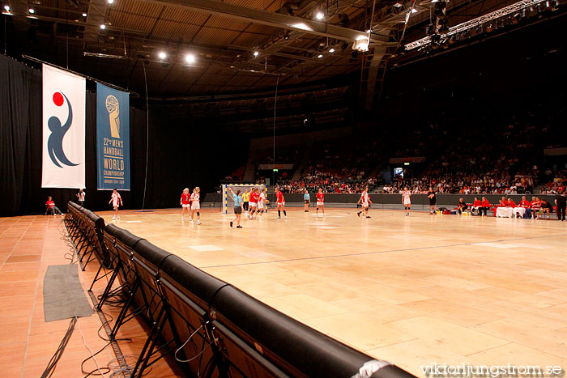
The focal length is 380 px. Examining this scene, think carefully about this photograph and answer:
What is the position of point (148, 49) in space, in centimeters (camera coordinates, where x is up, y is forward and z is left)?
(927, 2503, 898)

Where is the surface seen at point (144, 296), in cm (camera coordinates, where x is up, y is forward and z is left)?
(-120, 418, 155)

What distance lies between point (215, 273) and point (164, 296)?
3.94 metres

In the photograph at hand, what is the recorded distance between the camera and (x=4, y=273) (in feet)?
24.4

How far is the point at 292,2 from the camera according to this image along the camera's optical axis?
774 inches

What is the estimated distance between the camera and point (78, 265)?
27.3 ft

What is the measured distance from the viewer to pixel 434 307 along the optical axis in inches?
202

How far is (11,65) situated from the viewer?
2114cm

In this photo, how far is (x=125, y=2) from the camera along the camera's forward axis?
19.4m

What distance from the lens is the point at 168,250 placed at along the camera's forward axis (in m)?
9.63

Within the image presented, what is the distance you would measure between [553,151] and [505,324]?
31.2 metres

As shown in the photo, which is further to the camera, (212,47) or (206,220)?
(212,47)

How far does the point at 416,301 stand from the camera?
5398 mm

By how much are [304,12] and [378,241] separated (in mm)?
13860

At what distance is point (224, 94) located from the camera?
42.2 meters

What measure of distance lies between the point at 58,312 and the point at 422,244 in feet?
31.2

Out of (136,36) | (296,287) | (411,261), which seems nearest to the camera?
(296,287)

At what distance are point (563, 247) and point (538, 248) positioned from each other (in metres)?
0.85

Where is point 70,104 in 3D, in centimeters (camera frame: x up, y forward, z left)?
(477, 2131, 1210)

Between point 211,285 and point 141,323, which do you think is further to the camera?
point 141,323

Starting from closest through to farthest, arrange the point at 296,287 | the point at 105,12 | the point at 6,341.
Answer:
the point at 6,341 < the point at 296,287 < the point at 105,12

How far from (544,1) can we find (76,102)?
84.9 ft

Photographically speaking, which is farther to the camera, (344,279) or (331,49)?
(331,49)
